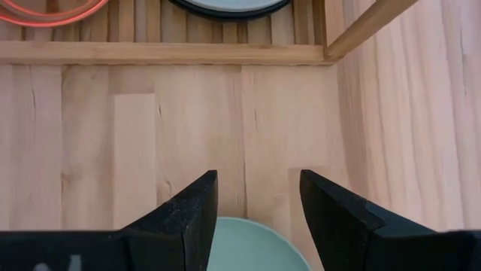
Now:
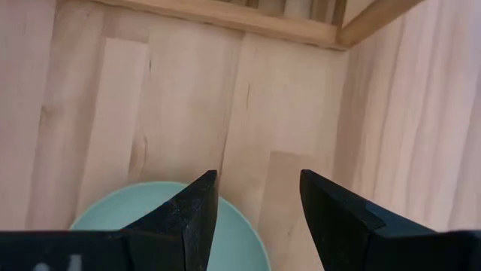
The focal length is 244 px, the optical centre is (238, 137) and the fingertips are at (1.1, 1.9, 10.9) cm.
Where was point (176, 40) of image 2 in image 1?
[181, 84]
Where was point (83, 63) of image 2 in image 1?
[96, 123]
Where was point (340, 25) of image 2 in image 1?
[324, 44]
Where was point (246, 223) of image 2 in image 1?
[280, 238]
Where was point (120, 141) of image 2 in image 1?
[144, 189]
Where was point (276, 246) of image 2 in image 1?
[314, 256]
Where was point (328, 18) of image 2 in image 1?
[311, 40]
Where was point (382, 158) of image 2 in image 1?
[388, 157]
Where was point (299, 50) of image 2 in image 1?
[293, 72]
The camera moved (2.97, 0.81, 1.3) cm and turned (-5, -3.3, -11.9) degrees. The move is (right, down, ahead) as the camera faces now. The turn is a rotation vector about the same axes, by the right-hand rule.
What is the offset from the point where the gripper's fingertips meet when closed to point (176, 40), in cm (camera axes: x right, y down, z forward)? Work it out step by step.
Match in image 1: (181, 84)
Lens distortion: small
Corrected for the turn = (181, 84) rotated by (5, 3.3, 11.9) degrees = (209, 53)
Disparity in x = 209 − 176 = 33 px
Pixels from centre = 209 − 238 = -29 px
Depth = (focal length × move right − pixels from centre × move ahead) ÷ disparity = (244 × 2.97 − (-29) × 1.3) ÷ 33 = (724.68 − (-37.7)) ÷ 33 = 762.38 ÷ 33 = 23.1 cm
Right of the camera = (x − centre x) × depth ÷ focal length = (176 − 238) × 23.1 ÷ 244 = -5.9 cm
Down from the camera = (y − centre y) × depth ÷ focal length = (40 − 137) × 23.1 ÷ 244 = -9.2 cm
From the fingertips = (right, down, depth) − fingertips = (-5.9, -9.2, 23.1) − (1.1, 1.9, 10.9) = (-7.0, -11.1, 12.2) cm
Between the fingers? no
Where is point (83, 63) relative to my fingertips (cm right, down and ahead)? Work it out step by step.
Match in image 1: (96, 123)
Lens distortion: small
Corrected for the turn = (96, 123) rotated by (5, 3.3, 11.9) degrees = (120, 75)
Disparity in x = 120 − 83 = 37 px
Pixels from centre = 120 − 238 = -118 px
Depth = (focal length × move right − pixels from centre × move ahead) ÷ disparity = (244 × 2.97 − (-118) × 1.3) ÷ 37 = (724.68 − (-153.4)) ÷ 37 = 878.08 ÷ 37 = 23.7 cm
Right of the camera ≈ -15.3 cm
Down from the camera ≈ -7.3 cm
From the fingertips = (right, down, depth) − fingertips = (-15.3, -7.3, 23.7) − (1.1, 1.9, 10.9) = (-16.4, -9.2, 12.8) cm
Between the fingers? no
